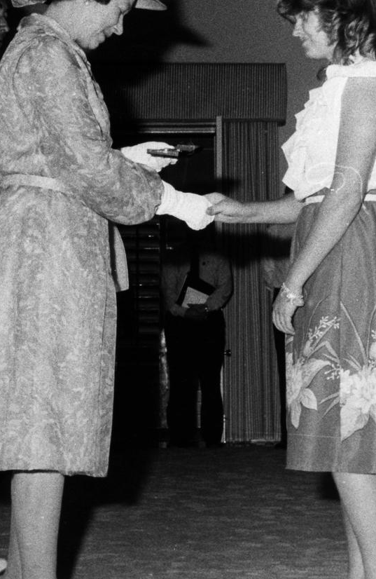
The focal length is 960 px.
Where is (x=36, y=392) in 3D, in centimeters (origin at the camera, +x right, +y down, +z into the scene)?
(-29, 19, 182)

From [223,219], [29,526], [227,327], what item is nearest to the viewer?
[29,526]

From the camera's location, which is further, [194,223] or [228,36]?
[228,36]

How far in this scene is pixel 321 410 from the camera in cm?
184

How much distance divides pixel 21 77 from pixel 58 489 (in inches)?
31.1

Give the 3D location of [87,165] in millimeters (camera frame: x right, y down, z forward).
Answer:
(-190, -233, 1820)

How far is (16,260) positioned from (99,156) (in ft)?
0.83

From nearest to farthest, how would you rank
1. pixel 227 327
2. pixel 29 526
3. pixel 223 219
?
pixel 29 526 < pixel 223 219 < pixel 227 327

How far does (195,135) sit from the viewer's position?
19.6ft

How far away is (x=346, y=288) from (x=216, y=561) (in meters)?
1.14

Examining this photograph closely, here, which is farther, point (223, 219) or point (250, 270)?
point (250, 270)

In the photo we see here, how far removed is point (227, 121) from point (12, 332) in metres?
4.12

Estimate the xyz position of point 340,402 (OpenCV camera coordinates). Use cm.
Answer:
(29, 21, 183)

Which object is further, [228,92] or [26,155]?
[228,92]

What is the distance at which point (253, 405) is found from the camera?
571 cm

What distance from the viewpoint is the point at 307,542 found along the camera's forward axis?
290 centimetres

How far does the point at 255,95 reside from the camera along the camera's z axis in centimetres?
576

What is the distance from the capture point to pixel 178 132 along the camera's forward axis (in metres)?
5.90

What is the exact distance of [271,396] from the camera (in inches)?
225

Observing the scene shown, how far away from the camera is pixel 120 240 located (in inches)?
83.0

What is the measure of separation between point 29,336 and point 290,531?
156 centimetres

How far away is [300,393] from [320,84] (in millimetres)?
3837

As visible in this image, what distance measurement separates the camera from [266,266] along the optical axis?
5458 millimetres
